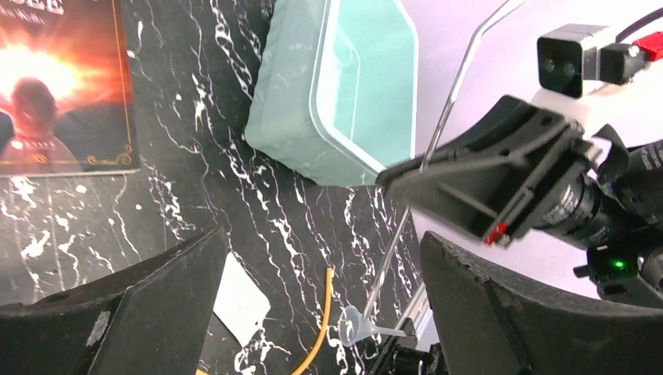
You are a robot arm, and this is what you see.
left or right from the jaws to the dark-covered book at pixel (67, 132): left
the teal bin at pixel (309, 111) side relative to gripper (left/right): left
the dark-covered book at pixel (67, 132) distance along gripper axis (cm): 12
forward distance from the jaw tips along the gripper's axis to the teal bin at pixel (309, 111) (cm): 18
